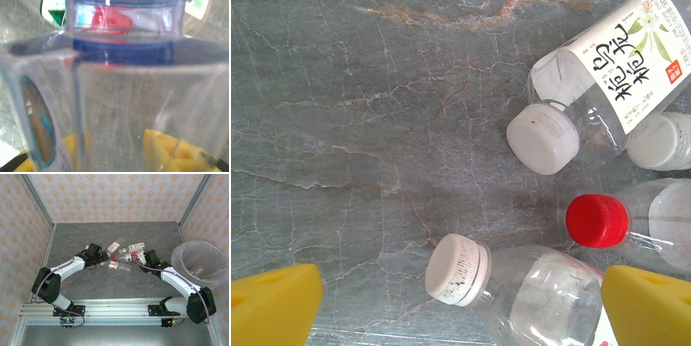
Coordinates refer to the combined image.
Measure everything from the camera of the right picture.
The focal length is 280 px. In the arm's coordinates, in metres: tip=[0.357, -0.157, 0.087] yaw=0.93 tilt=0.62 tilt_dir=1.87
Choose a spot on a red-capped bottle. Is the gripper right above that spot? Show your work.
Red-capped bottle: at (634, 220)
Where the gripper would land: (411, 239)
Error right in the image ~ 0.125 m
Error up in the image ~ 0.008 m
Image right, in the arm's axes = (cos(yaw), sin(yaw)) = (cos(0.93), sin(0.93)) = (0.598, 0.802)
Image up, in the arm's axes = (-sin(yaw), cos(yaw)) = (-0.802, 0.598)
Move = error right * image right + error up * image up = 0.125 * (0.598, 0.802) + 0.008 * (-0.802, 0.598) = (0.068, 0.105) m
New position = tip + move = (0.357, -0.157) + (0.068, 0.105) = (0.425, -0.052) m
Length of the move = sqrt(0.068**2 + 0.105**2) = 0.125 m
Lined up (within 0.02 m)? 0.125 >= 0.02, so no
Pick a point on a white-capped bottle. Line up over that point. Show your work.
White-capped bottle: at (519, 289)
Where the gripper would land: (411, 239)
Error right in the image ~ 0.042 m
Error up in the image ~ -0.019 m
Image right, in the arm's axes = (cos(yaw), sin(yaw)) = (cos(0.93), sin(0.93)) = (0.598, 0.802)
Image up, in the arm's axes = (-sin(yaw), cos(yaw)) = (-0.802, 0.598)
Move = error right * image right + error up * image up = 0.042 * (0.598, 0.802) + (-0.019) * (-0.802, 0.598) = (0.040, 0.022) m
New position = tip + move = (0.357, -0.157) + (0.040, 0.022) = (0.397, -0.135) m
Length of the move = sqrt(0.040**2 + 0.022**2) = 0.046 m
Lined up before the move (within 0.02 m)? 0.046 >= 0.02, so no
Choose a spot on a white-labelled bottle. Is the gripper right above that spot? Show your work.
White-labelled bottle: at (605, 79)
Where the gripper would land: (411, 239)
Error right in the image ~ 0.096 m
Error up in the image ~ 0.088 m
Image right, in the arm's axes = (cos(yaw), sin(yaw)) = (cos(0.93), sin(0.93)) = (0.598, 0.802)
Image up, in the arm's axes = (-sin(yaw), cos(yaw)) = (-0.802, 0.598)
Move = error right * image right + error up * image up = 0.096 * (0.598, 0.802) + 0.088 * (-0.802, 0.598) = (-0.013, 0.130) m
New position = tip + move = (0.357, -0.157) + (-0.013, 0.130) = (0.344, -0.027) m
Length of the move = sqrt((-0.013)**2 + 0.130**2) = 0.131 m
Lined up (within 0.02 m)? 0.131 >= 0.02, so no
